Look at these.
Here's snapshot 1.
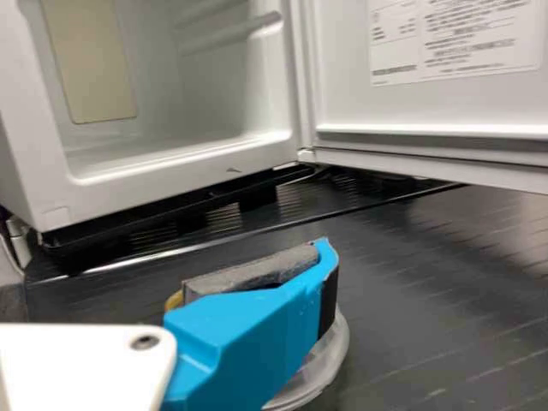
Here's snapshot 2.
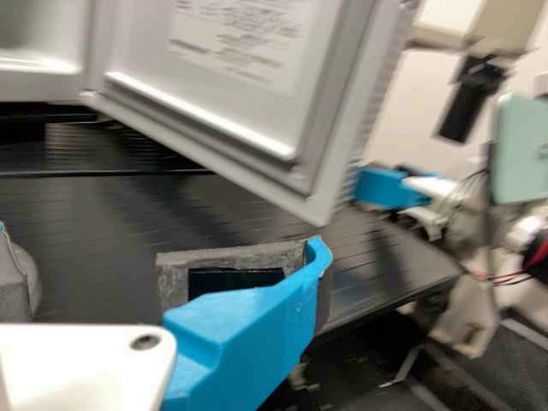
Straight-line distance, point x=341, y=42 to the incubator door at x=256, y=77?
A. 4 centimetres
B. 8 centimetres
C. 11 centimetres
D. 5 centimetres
B.

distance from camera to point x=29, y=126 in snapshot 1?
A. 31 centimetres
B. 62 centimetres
A.

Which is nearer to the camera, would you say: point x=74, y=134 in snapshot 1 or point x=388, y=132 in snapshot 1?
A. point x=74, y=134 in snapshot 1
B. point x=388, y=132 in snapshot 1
B.

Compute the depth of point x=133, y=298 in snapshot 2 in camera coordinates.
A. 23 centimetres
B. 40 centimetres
A.

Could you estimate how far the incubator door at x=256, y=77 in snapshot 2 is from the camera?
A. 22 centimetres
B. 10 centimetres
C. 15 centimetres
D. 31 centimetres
D.

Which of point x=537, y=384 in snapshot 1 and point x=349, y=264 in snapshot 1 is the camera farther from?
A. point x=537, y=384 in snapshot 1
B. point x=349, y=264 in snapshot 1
B.

